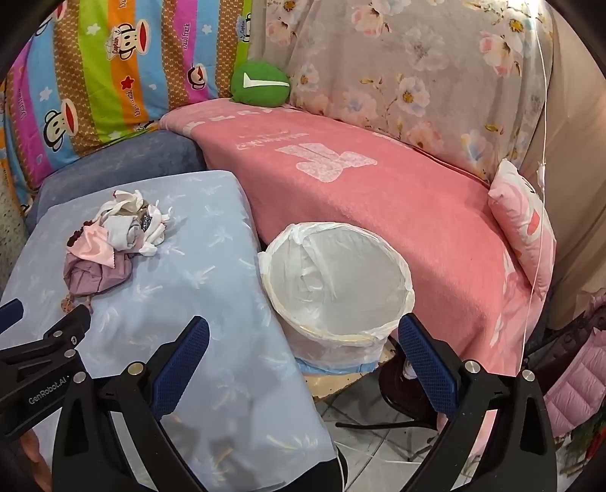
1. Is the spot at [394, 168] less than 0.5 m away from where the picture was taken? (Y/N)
N
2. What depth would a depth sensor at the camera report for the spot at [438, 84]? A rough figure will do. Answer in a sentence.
The depth is 0.62 m.
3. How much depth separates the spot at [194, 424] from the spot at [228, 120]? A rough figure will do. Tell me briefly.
0.63 m farther.
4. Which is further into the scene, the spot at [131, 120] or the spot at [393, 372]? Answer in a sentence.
It would be the spot at [131, 120].
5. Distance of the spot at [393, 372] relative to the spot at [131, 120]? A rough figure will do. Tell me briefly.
Looks like 1.42 m.
